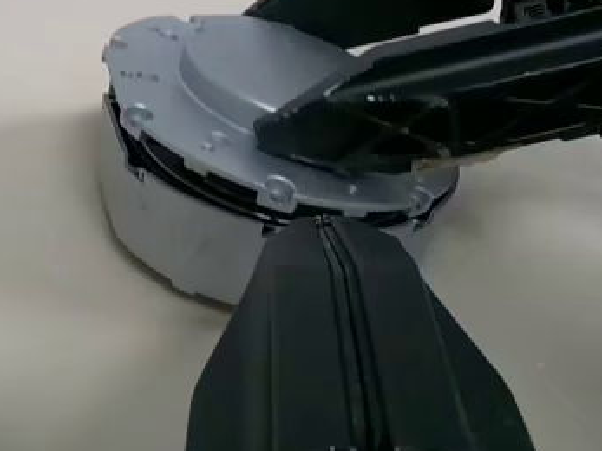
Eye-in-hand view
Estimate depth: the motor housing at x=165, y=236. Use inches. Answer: approx. 6.2 inches
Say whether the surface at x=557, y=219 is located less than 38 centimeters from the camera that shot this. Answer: yes
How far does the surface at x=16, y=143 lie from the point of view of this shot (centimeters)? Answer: approx. 19.7 centimeters
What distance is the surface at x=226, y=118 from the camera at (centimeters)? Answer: approx. 14.9 centimeters
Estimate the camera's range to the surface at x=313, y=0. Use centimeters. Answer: approx. 18.9 centimeters
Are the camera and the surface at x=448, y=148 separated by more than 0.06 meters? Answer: yes
